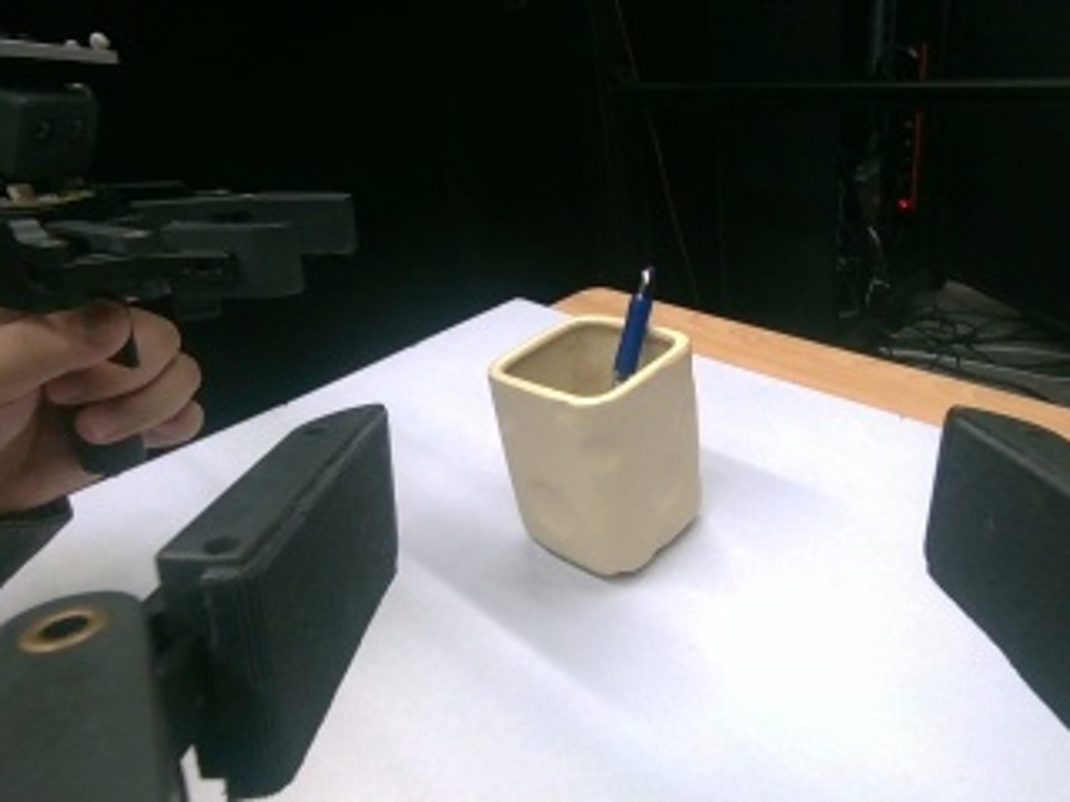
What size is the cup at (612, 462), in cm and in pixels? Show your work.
True size ≈ 13.7 cm
Endpoints: (576, 317), (640, 570)
Size in the image = √((640 − 576)² + (570 − 317)²) = 261 px
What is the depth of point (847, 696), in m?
0.30
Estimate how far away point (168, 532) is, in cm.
45.4
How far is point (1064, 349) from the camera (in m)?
1.81
